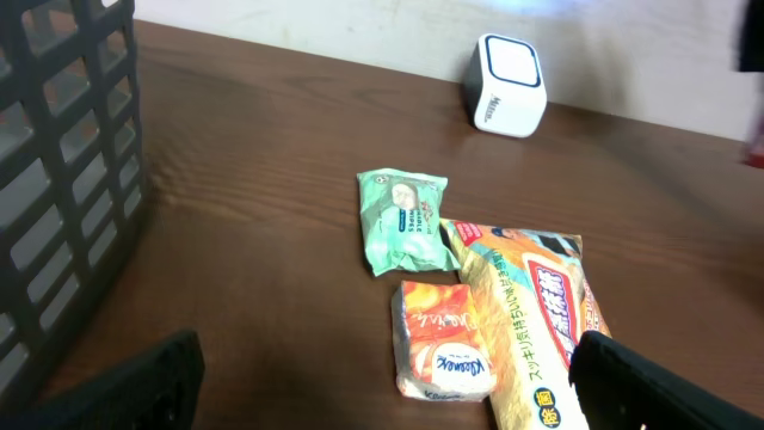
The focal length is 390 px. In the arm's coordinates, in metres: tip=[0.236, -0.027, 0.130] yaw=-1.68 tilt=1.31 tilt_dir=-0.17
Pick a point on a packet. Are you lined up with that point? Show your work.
Packet: at (444, 366)
Going straight down, the gripper lands: below the image
Gap right in the image ≈ 0.065 m
Gap up in the image ≈ 0.061 m
Image right, in the arm's axes = (cos(yaw), sin(yaw)) = (cos(-1.68), sin(-1.68)) = (-0.109, -0.994)
Image up, in the arm's axes = (-sin(yaw), cos(yaw)) = (0.994, -0.109)
Move = gap right × image right + gap up × image up = 0.065 × (-0.109, -0.994) + 0.061 × (0.994, -0.109) = (0.054, -0.071) m
New position = tip + move = (0.236, -0.027) + (0.054, -0.071) = (0.290, -0.098) m
Distance to move = √(0.054² + (-0.071)²) = 0.089 m
Lined up (within 0.02 m)? 0.089 ≥ 0.02, so no
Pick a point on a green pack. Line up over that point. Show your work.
Green pack: at (401, 196)
Going straight down, the gripper lands: below the image
Gap right in the image ≈ 0.040 m
Gap up in the image ≈ 0.198 m
Image right, in the arm's axes = (cos(yaw), sin(yaw)) = (cos(-1.68), sin(-1.68)) = (-0.109, -0.994)
Image up, in the arm's axes = (-sin(yaw), cos(yaw)) = (0.994, -0.109)
Move = gap right × image right + gap up × image up = 0.040 × (-0.109, -0.994) + 0.198 × (0.994, -0.109) = (0.192, -0.061) m
New position = tip + move = (0.236, -0.027) + (0.192, -0.061) = (0.428, -0.088) m
Distance to move = √(0.192² + (-0.061)²) = 0.201 m
Lined up before moving (within 0.02 m)? 0.201 ≥ 0.02, so no
